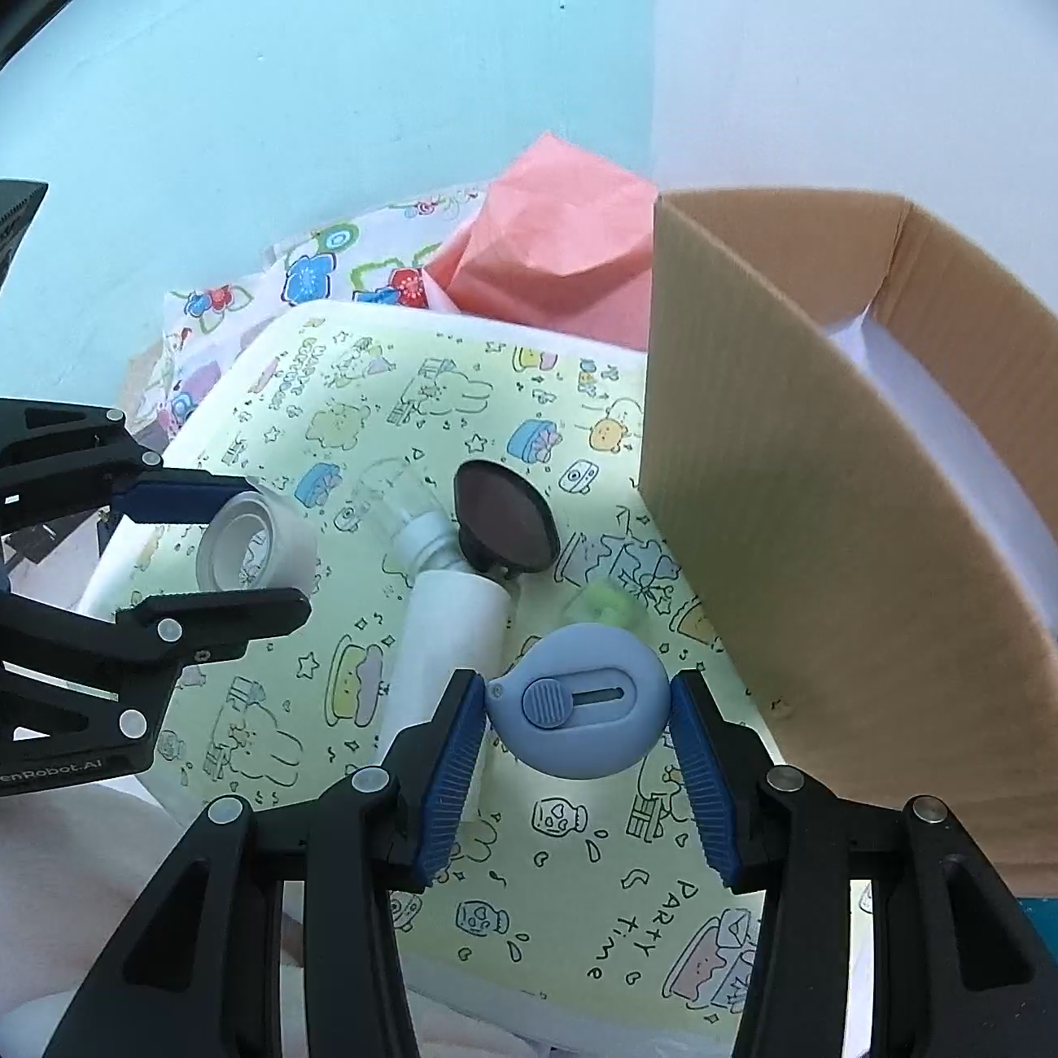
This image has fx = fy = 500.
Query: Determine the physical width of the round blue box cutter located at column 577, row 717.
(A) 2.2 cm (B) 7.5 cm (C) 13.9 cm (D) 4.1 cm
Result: (D) 4.1 cm
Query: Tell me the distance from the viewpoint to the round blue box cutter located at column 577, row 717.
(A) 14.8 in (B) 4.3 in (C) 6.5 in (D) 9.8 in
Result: (B) 4.3 in
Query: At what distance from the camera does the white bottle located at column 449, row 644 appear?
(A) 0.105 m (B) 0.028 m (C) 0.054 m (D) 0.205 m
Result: (D) 0.205 m
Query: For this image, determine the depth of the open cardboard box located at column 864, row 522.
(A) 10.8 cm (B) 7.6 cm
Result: (A) 10.8 cm
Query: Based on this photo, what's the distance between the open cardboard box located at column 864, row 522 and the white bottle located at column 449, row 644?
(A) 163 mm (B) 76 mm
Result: (A) 163 mm
